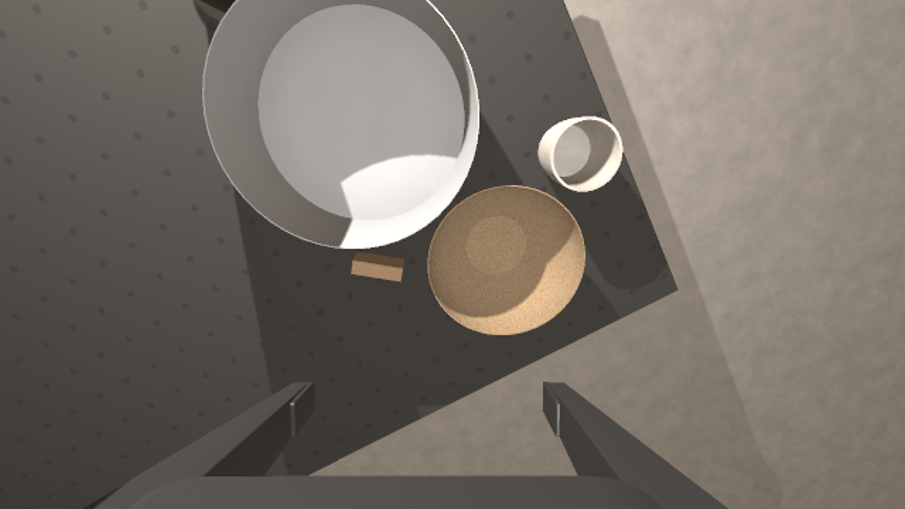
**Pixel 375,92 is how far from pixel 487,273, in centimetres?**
Roughly 24.9 cm.

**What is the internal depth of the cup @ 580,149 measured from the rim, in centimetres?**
Roughly 6.5 cm.

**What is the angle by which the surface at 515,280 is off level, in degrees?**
Roughly 43°.

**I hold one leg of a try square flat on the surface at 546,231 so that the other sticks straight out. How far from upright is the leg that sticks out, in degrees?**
Roughly 49°.

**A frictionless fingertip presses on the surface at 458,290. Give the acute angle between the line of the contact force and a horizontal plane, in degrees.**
Roughly 36°.

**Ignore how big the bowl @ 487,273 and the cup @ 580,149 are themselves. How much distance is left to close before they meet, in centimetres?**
Roughly 1.6 cm.

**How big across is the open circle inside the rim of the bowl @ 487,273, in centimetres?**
Roughly 16.8 cm.

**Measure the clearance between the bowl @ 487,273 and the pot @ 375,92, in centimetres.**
Roughly 1.1 cm.

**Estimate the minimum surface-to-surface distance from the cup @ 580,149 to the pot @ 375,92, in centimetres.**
Roughly 7.9 cm.

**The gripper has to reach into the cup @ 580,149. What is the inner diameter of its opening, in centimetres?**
Roughly 6.8 cm.

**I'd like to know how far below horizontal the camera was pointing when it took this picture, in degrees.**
Roughly 72°.

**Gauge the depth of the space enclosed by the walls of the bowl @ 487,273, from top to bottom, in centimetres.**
Roughly 7.1 cm.

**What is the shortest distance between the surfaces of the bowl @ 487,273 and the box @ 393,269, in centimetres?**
Roughly 3.9 cm.

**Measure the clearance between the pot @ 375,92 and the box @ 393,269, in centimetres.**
Roughly 3.8 cm.

